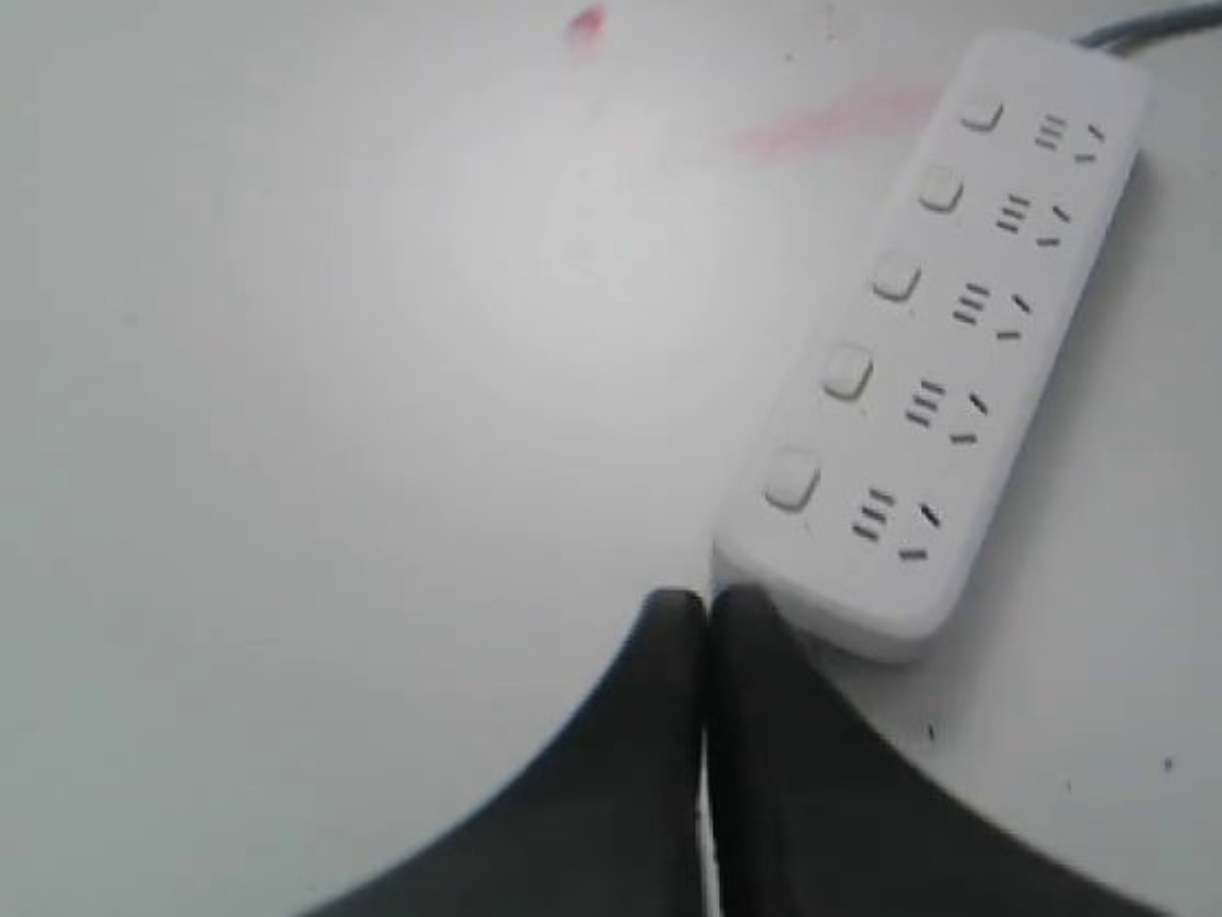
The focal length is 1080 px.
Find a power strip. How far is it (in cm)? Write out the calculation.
Pixel: (861, 503)
Opposite edges: (843, 285), (1043, 385)
Apparent size = √((1043 − 843)² + (385 − 285)²) = 224 px
Real size ≈ 7.0 cm
Distance = focal length × real size ÷ apparent size = 1080 × 7.0 ÷ 224 = 33.8 cm
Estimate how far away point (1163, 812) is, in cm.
29.5
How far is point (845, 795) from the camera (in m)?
0.075
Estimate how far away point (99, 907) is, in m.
0.284
